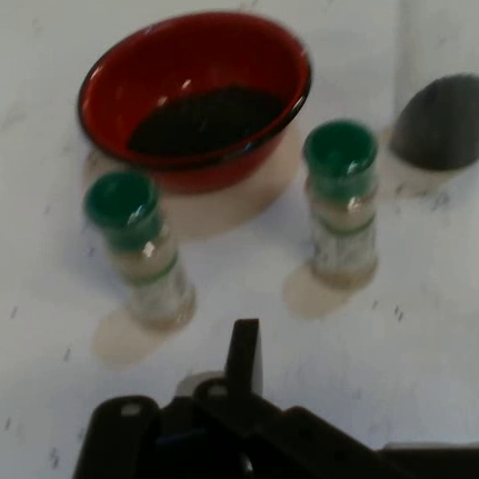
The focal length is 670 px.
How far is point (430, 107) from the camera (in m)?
0.41
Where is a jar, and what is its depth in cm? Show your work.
Location: (121, 207)
Edges: (111, 261), (174, 238)
Size in the image = √((174 − 111)² + (261 − 238)²) = 67 px
Real size ≈ 3.2 cm
Distance from the camera = focal length × real size ÷ size in the image = 670 × 3.2 ÷ 67 = 32.0 cm
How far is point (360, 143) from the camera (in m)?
0.32
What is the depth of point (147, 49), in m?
0.49
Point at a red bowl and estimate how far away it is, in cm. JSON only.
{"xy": [196, 53], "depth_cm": 50.7}
